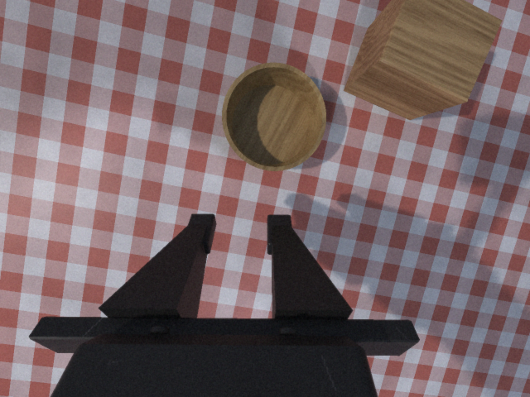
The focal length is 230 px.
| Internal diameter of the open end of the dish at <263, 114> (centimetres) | 5.8 |
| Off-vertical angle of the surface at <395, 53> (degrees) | 90 |
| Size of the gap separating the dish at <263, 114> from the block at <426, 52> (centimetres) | 2.6 |
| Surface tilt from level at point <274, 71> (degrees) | 85 |
